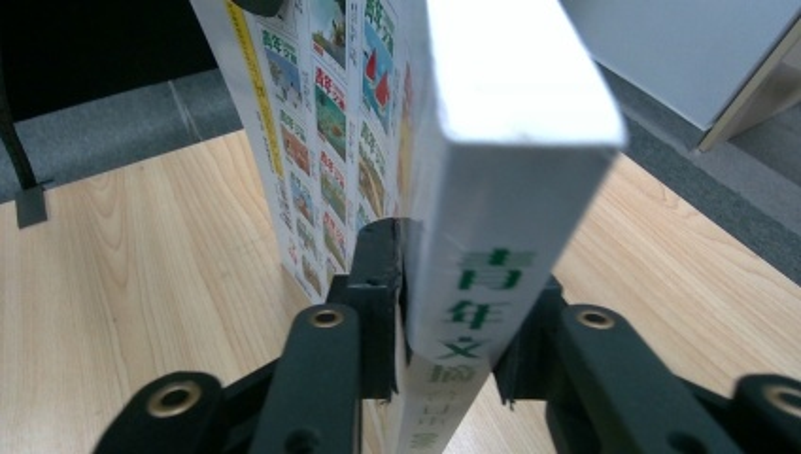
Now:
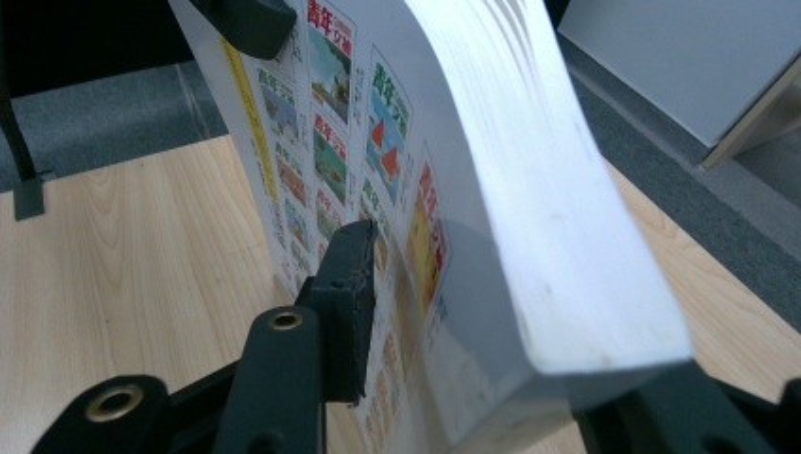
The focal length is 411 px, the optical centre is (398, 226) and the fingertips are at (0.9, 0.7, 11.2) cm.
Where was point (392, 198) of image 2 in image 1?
[385, 128]
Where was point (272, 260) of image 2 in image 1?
[278, 246]
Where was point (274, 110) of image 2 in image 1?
[278, 74]
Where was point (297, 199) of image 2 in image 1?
[301, 169]
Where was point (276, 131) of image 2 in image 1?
[281, 97]
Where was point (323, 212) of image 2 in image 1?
[327, 176]
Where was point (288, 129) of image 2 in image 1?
[291, 92]
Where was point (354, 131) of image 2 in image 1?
[351, 74]
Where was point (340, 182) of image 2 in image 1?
[341, 136]
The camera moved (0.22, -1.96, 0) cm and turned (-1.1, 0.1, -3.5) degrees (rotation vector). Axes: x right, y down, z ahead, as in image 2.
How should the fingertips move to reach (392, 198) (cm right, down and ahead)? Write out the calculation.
Match in image 1: (385, 128)
Lens distortion: small
Without the rotation = (385, 128) rotated by (1.1, -0.1, 3.5) degrees = (390, 119)
Parallax in y = 119 - 198 = -79 px
Pixels from centre = 119 - 226 = -107 px
Depth = (focal length · move down - pixels from centre · move ahead) / parallax = (411 · (-1.96) - (-107) · 0) / (-79) = (-805.56 - 0) / (-79) = -805.56 / (-79) = 10.2 cm
Right of the camera = (x - centre x) · depth / focal length = (392 - 398) · 10.2 / 411 = -0.1 cm
Down from the camera = (y - centre y) · depth / focal length = (198 - 226) · 10.2 / 411 = -0.7 cm
From the fingertips = (right, down, depth) - fingertips = (-0.1, -0.7, 10.2) - (0.9, 0.7, 11.2) = (-1.0, -1.4, -1.0) cm
Between the fingers? maybe
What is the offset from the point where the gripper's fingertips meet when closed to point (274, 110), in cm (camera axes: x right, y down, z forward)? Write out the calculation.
Match in image 1: (278, 74)
Lens distortion: small
Without the rotation = (278, 74) rotated by (1.1, -0.1, 3.5) degrees = (286, 58)
Parallax in y = 58 - 110 = -52 px
Pixels from centre = 58 - 226 = -168 px
Depth = (focal length · move down - pixels from centre · move ahead) / parallax = (411 · (-1.96) - (-168) · 0) / (-52) = (-805.56 - 0) / (-52) = -805.56 / (-52) = 15.5 cm
Right of the camera = (x - centre x) · depth / focal length = (274 - 398) · 15.5 / 411 = -4.7 cm
Down from the camera = (y - centre y) · depth / focal length = (110 - 226) · 15.5 / 411 = -4.4 cm
From the fingertips = (right, down, depth) - fingertips = (-4.7, -4.4, 15.5) - (0.9, 0.7, 11.2) = (-5.6, -5.1, 4.3) cm
Between the fingers? no
